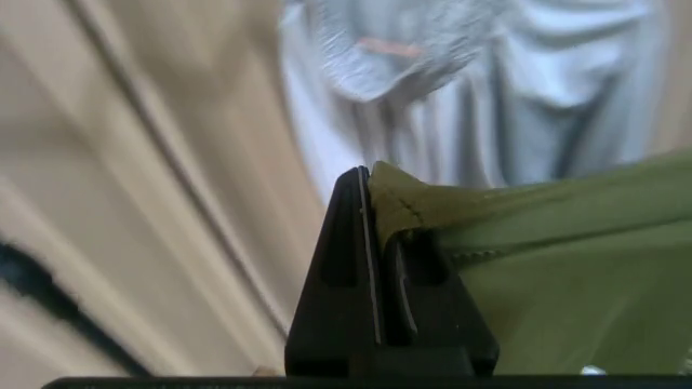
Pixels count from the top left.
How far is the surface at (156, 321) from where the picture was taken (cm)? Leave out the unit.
75.5
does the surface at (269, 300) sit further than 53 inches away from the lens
no
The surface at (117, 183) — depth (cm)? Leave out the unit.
57.2
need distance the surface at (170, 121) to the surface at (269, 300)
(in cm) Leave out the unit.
45.4
